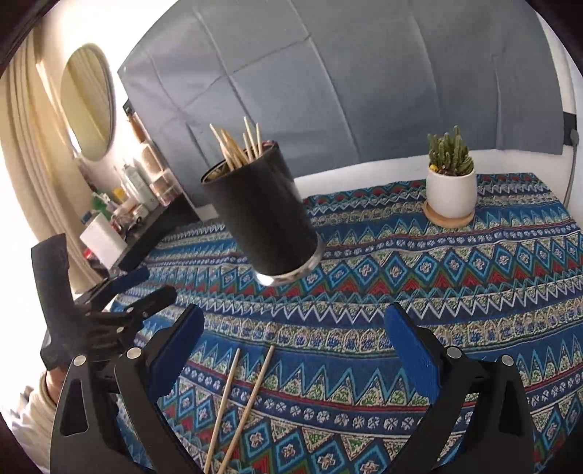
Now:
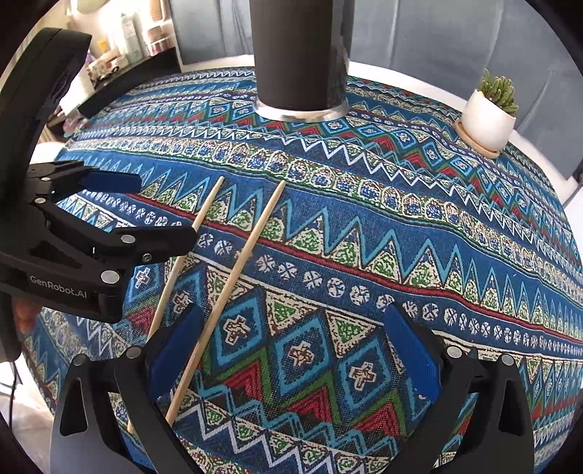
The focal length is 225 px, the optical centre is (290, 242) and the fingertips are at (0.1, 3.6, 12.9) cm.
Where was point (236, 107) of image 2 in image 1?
[240, 274]
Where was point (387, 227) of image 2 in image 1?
[346, 366]
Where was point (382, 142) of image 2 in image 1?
[345, 287]
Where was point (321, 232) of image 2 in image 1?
[300, 380]
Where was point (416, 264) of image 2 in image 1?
[366, 389]
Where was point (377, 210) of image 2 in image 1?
[339, 355]
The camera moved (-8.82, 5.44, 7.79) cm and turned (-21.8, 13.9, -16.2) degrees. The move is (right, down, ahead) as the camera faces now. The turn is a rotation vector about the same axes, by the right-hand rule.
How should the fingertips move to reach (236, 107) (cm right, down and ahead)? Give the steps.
Match in image 1: (240, 274)
Lens distortion: too large to triangulate
Depth ≈ 23.8 cm
Right of the camera ≈ -6.8 cm
Down from the camera ≈ -16.8 cm
Offset = (right, down, depth) - fingertips = (-6.8, -16.8, 23.8) - (0.1, 3.6, 12.9) = (-6.9, -20.4, 10.9) cm
Between the fingers? no
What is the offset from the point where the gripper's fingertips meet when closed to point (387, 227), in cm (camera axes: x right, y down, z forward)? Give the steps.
Match in image 1: (346, 366)
Lens distortion: significant, but it mostly cancels in the depth
Without the rotation = (346, 366) rotated by (21.8, -13.9, 16.2) degrees = (267, 271)
Shift in x = 267 - 387 = -120 px
Pixels from centre = 267 - 290 = -23 px
Depth = (focal length · move right - pixels from centre · move ahead) / shift = (225 · (-8.82) - (-23) · 7.79) / (-120) = (-1984.5 - (-179.17)) / (-120) = -1805.33 / (-120) = 15.0 cm
Right of the camera ≈ 6.9 cm
Down from the camera ≈ -1.0 cm
Offset = (right, down, depth) - fingertips = (6.9, -1.0, 15.0) - (0.1, 3.6, 12.9) = (6.8, -4.6, 2.1) cm
Between the fingers? no
